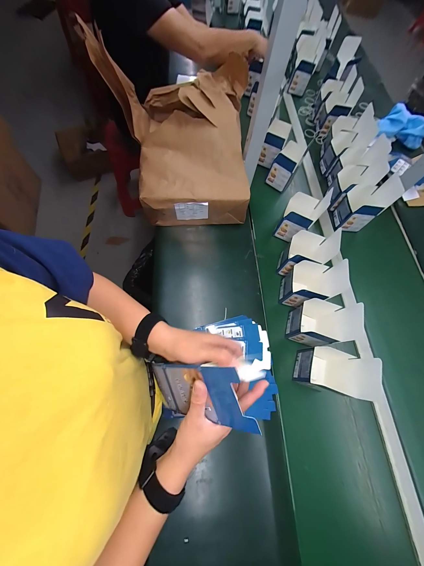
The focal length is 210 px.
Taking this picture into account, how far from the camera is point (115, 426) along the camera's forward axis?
0.218 meters

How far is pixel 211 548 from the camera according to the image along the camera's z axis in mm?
421

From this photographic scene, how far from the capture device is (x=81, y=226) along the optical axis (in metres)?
1.465

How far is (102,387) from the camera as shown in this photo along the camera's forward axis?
0.687 ft

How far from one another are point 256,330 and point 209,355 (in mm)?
277

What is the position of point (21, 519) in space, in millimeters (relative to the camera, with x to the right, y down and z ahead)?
(-123, 152, 138)

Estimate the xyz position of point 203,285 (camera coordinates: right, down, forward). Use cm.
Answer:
(-2.5, 0.6, 63.3)

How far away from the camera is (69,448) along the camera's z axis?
0.567 ft

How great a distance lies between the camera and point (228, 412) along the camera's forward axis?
25.7cm

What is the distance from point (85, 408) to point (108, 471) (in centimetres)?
6.1

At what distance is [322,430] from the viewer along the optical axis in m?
0.522

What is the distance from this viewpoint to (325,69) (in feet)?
3.226

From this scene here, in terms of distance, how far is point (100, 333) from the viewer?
8.79 inches

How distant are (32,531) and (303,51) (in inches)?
58.71

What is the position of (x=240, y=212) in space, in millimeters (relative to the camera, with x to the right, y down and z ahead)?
(85, -212, 644)

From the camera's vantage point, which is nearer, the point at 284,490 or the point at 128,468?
the point at 128,468

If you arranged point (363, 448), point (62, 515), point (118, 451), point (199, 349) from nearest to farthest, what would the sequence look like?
1. point (62, 515)
2. point (118, 451)
3. point (199, 349)
4. point (363, 448)

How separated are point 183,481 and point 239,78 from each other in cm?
105.9

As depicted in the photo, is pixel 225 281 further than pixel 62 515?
Yes

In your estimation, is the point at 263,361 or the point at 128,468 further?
the point at 263,361

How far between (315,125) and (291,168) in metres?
0.383

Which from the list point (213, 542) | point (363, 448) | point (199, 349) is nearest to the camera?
point (199, 349)

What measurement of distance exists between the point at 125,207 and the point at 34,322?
1517 mm
